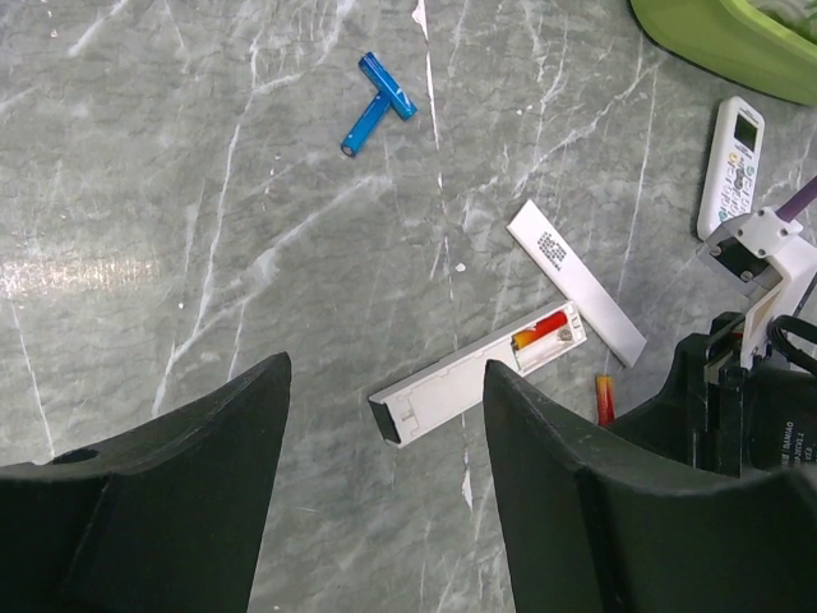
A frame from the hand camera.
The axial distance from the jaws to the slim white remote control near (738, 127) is 309 millimetres.
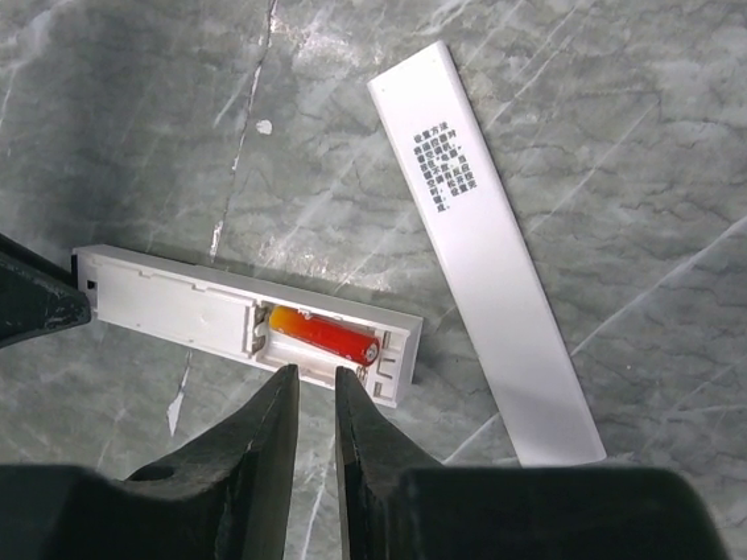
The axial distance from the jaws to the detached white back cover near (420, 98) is 83 millimetres.
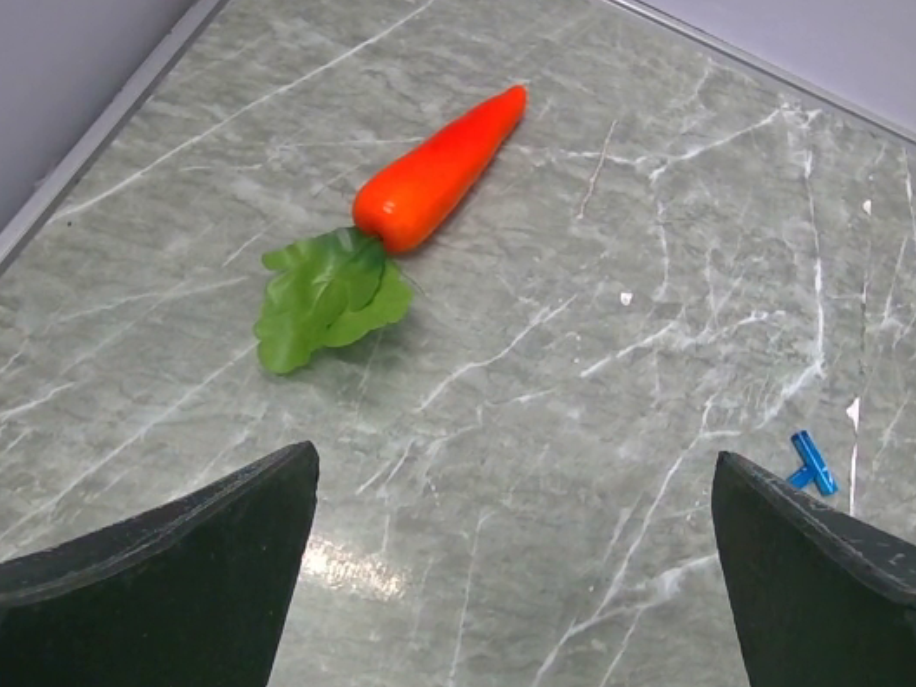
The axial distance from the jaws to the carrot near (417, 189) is 258 millimetres.
